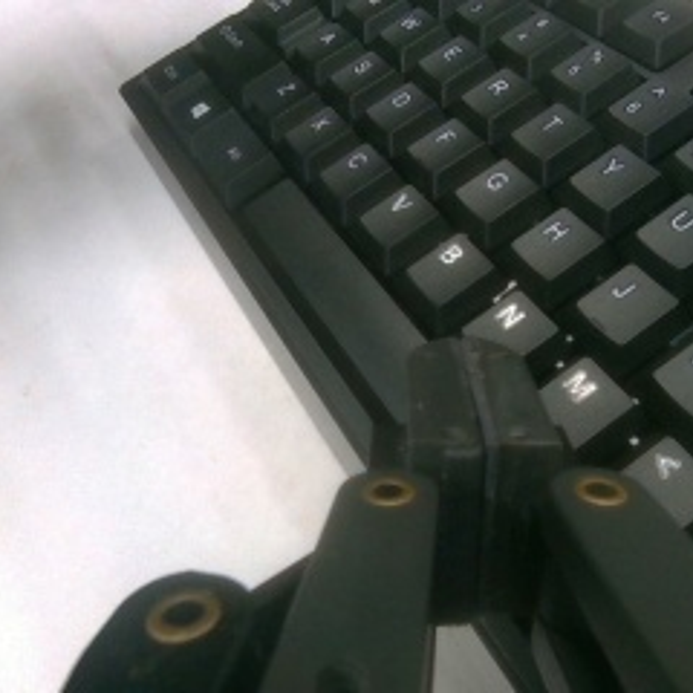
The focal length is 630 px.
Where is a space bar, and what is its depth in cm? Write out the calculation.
Pixel: (368, 339)
Edge pixels: (307, 325), (372, 277)
Size in the image = sqrt((372 - 307)^2 + (325 - 277)^2) = 81 px
True size ≈ 1.7 cm
Distance = focal length * true size / size in the image = 630 * 1.7 / 81 = 13.2 cm
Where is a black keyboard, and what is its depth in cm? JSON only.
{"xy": [584, 180], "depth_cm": 12.8}
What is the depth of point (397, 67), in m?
0.165
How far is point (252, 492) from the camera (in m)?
0.132
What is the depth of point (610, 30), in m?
0.151
